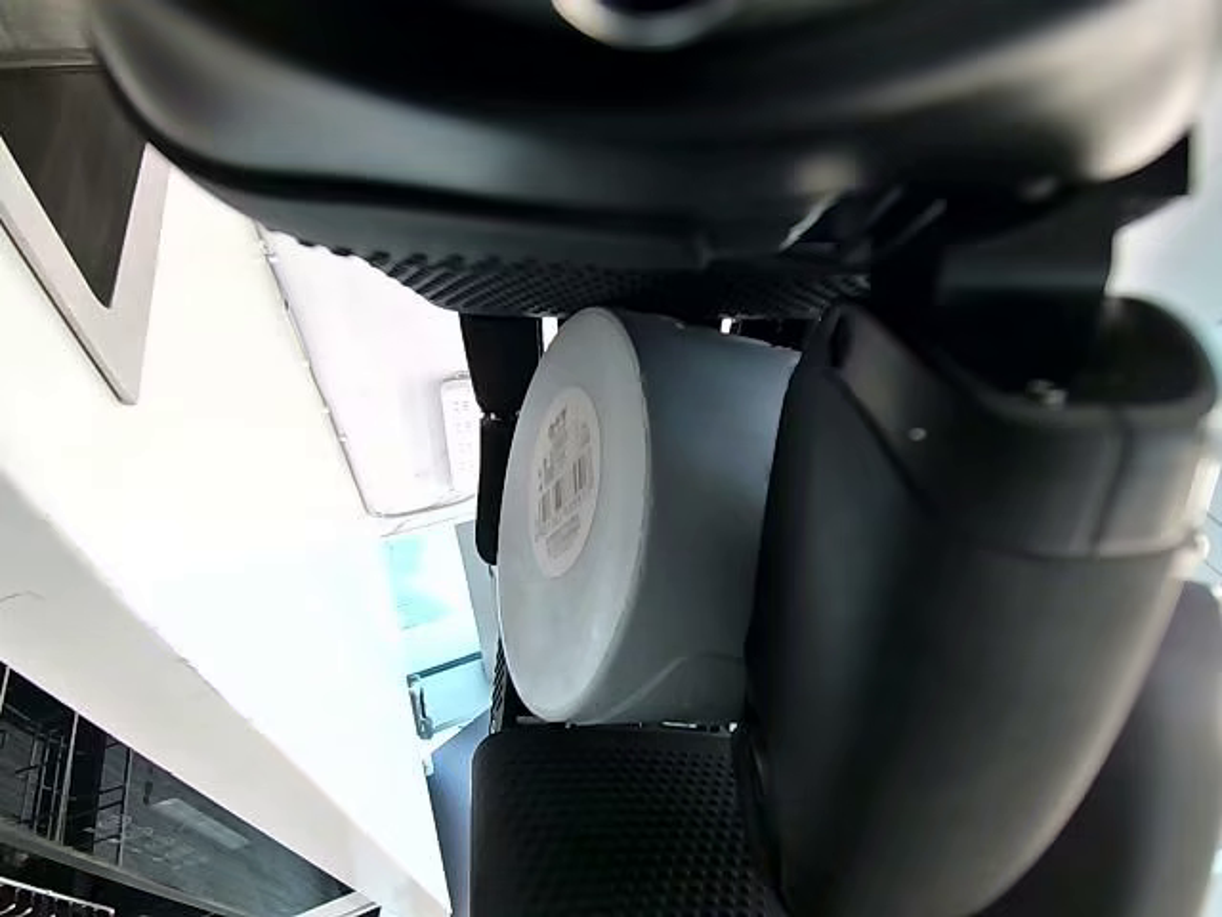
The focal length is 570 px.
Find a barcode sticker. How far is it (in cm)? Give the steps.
Position in the image: (566, 444)
Edge pixels: (565, 390), (565, 572)
Apparent size = 572 - 390 = 182 px
Physical size: about 2.6 cm
Depth = focal length * physical size / apparent size = 570 * 2.6 / 182 = 8.1 cm
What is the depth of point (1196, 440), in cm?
3.7
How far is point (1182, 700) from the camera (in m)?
0.044
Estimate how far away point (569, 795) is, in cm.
6.4
